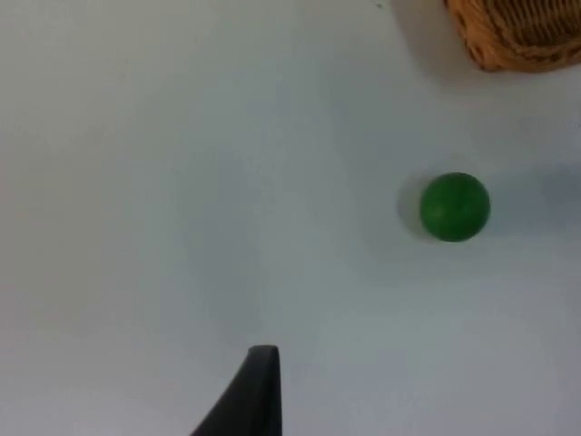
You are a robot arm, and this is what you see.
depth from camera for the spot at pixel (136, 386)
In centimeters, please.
Its depth is about 33.7 cm.

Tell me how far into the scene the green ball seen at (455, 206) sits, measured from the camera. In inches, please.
It's 13.6 in away.

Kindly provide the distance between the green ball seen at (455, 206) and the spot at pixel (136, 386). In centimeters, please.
22.3 cm

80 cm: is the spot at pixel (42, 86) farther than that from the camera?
No

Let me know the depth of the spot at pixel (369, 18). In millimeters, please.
I'd say 404 mm.

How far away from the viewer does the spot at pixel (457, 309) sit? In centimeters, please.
36.6 cm from the camera.

